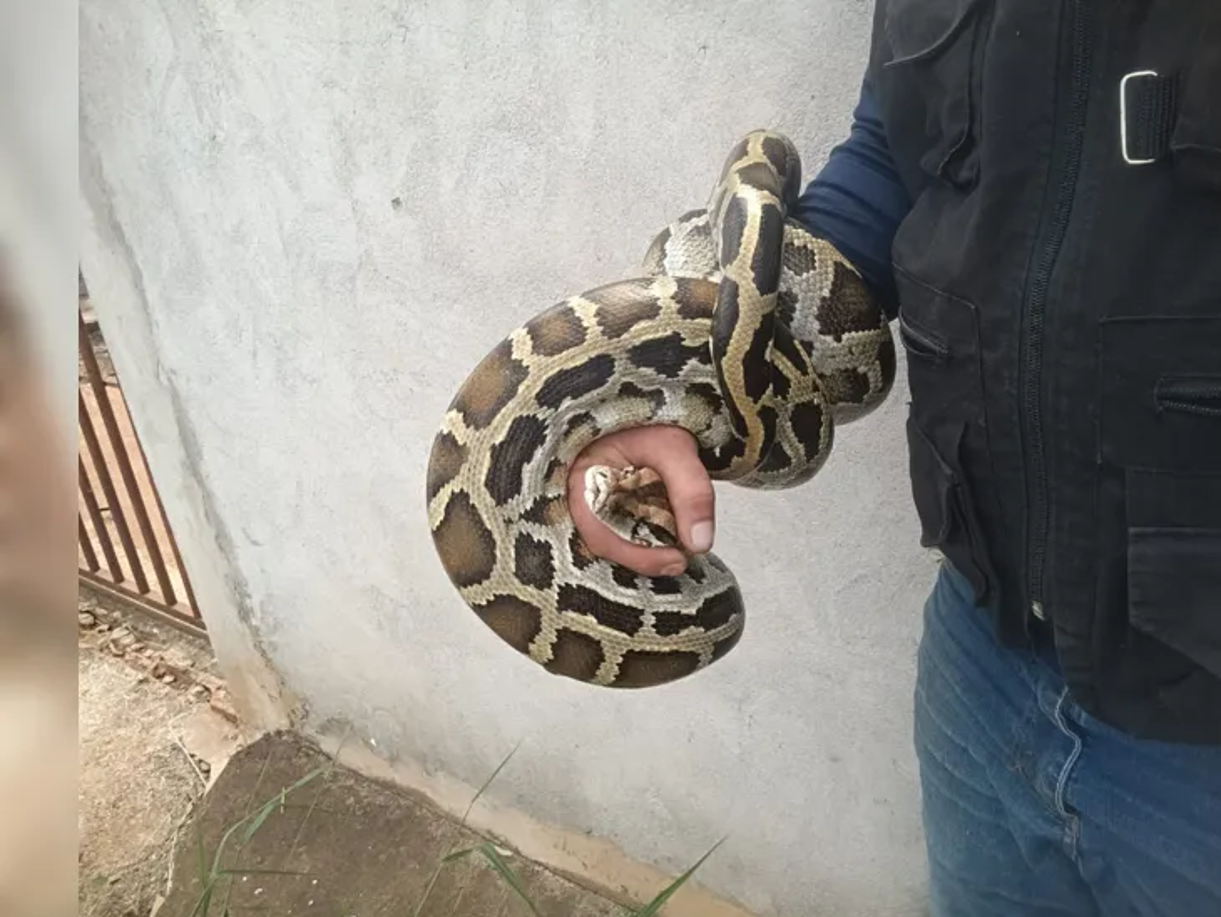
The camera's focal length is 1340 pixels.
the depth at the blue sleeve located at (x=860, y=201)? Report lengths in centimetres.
92.5 centimeters

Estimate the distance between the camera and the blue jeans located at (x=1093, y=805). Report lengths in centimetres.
79.0 centimeters

